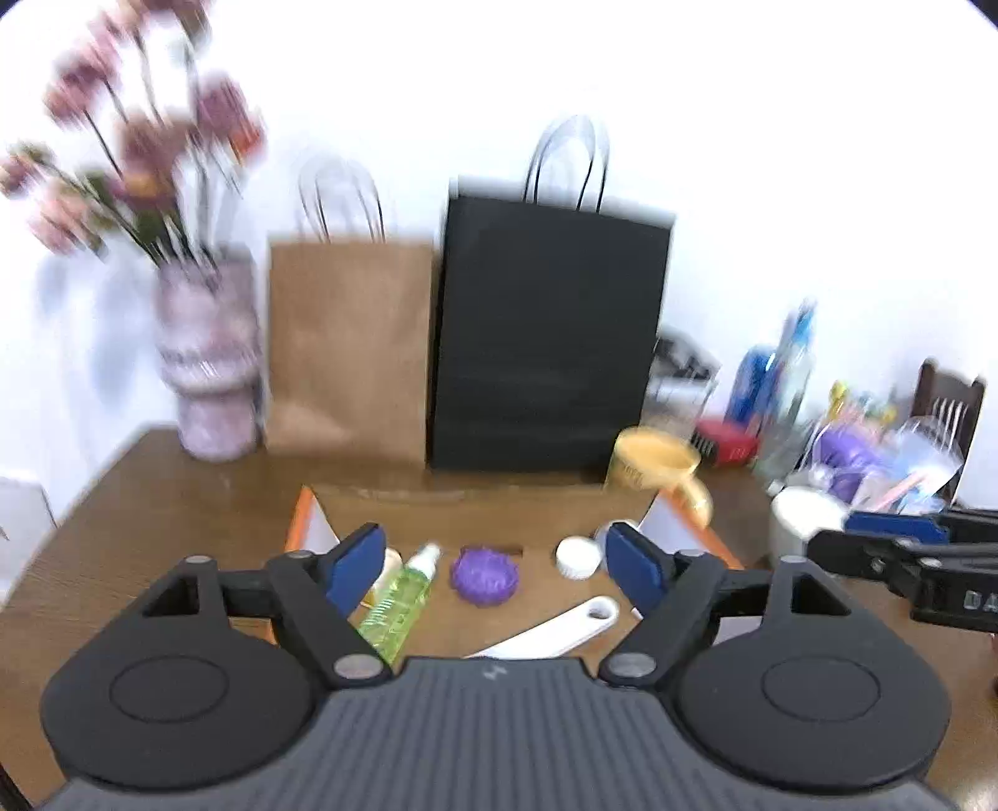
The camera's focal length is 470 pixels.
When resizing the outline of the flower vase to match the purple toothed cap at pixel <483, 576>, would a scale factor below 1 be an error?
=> No.
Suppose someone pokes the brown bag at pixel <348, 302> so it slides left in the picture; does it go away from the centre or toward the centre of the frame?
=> Away from the centre.
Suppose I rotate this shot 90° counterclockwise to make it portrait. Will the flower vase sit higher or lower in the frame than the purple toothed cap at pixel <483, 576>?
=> Lower.
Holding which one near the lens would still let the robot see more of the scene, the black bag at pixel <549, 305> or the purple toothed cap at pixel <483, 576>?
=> The purple toothed cap.
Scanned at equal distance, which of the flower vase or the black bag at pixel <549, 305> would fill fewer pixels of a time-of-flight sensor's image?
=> The flower vase.
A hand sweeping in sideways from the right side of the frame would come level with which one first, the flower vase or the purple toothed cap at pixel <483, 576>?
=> The purple toothed cap.
